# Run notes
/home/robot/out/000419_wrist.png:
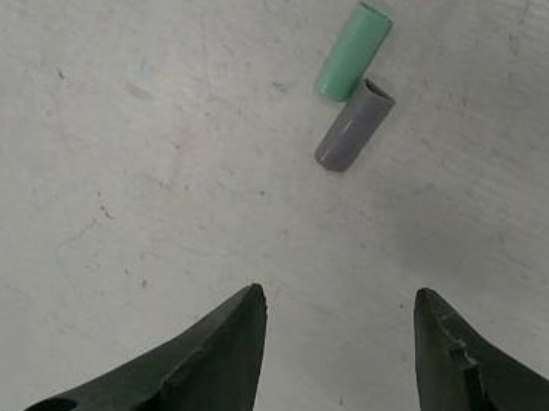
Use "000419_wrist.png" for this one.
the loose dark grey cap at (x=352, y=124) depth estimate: 18.9 cm
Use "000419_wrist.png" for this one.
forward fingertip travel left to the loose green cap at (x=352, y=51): 7.9 cm
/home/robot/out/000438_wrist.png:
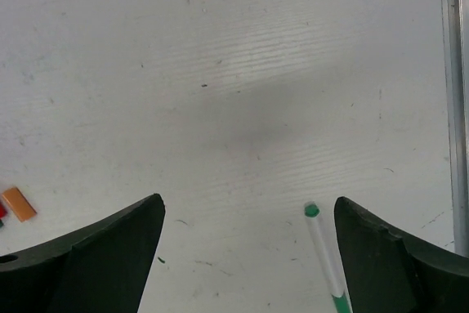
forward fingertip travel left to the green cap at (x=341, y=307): 0.8 cm
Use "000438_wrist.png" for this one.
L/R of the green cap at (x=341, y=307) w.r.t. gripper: right
